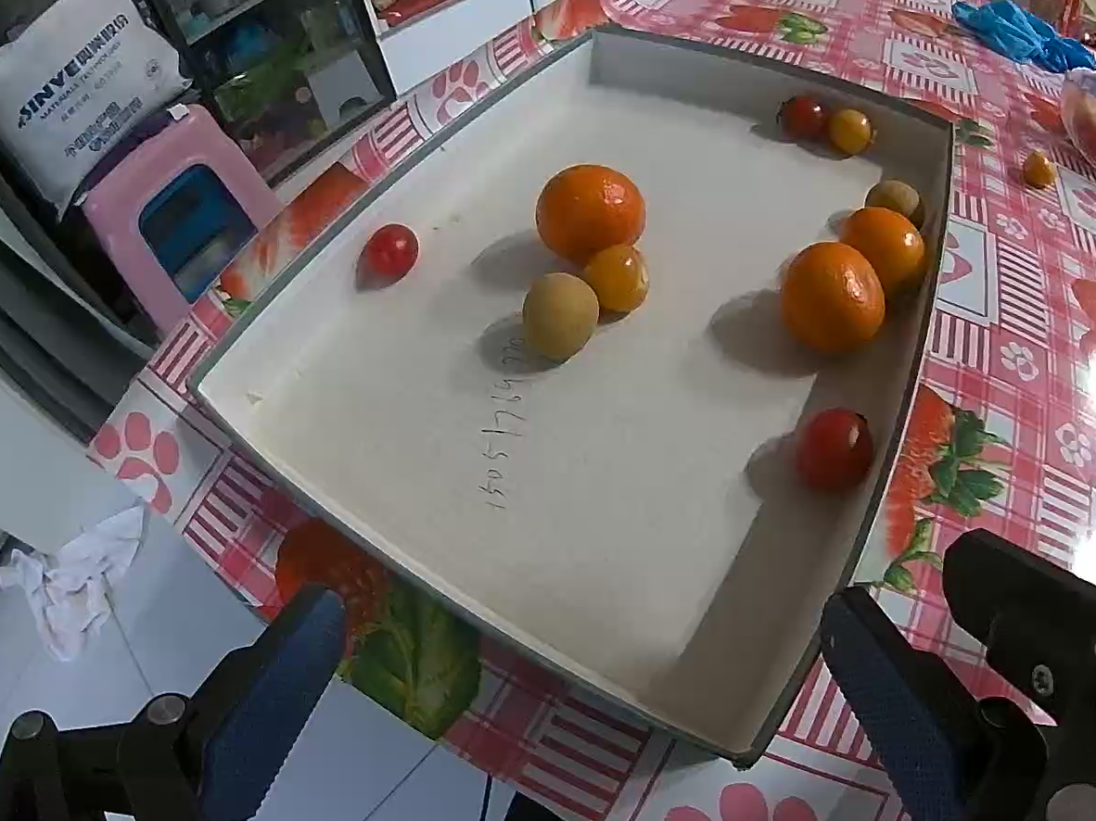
Operator: Can you estimate how wide the tan round fruit at (562, 307) actually is in mm? No need to be exact.
Robot: Something like 25 mm.
Operator: The pink stool at (185, 198) is how far from the camera in mm? No need to be exact.
Robot: About 774 mm from the camera.
Operator: What distance is there between the shallow white tray at (613, 508) and the pink stool at (185, 198) in mm? No need to be exact.
Robot: ~1020 mm
